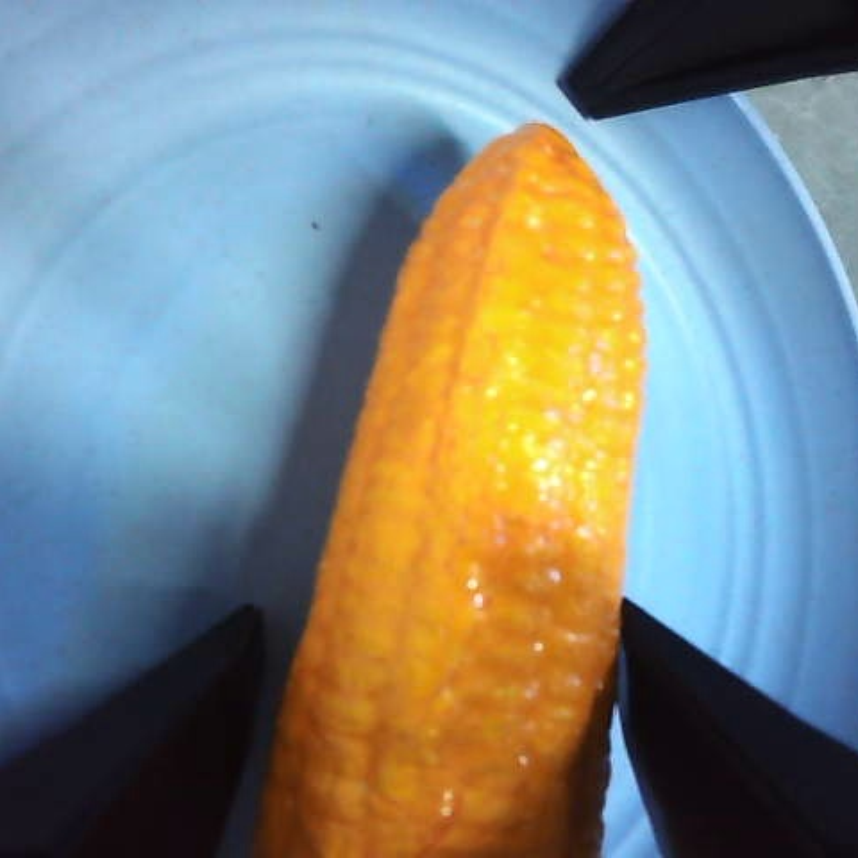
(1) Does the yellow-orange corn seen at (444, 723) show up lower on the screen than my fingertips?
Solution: yes
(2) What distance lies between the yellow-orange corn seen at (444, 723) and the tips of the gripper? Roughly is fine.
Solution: 0.03 metres
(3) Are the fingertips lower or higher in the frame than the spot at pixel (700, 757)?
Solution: higher
